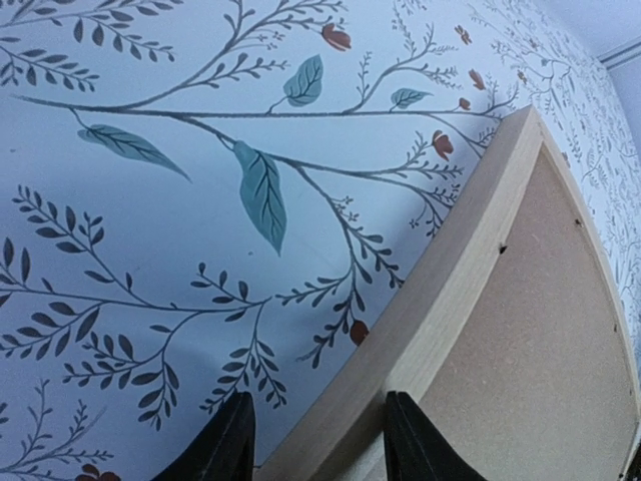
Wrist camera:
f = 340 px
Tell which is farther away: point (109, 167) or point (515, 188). Point (515, 188)
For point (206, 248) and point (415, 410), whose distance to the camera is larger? Point (206, 248)
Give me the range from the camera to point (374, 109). 144 mm
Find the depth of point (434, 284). 116 mm
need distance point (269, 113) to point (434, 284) 86 mm
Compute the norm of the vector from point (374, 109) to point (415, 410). 121 mm
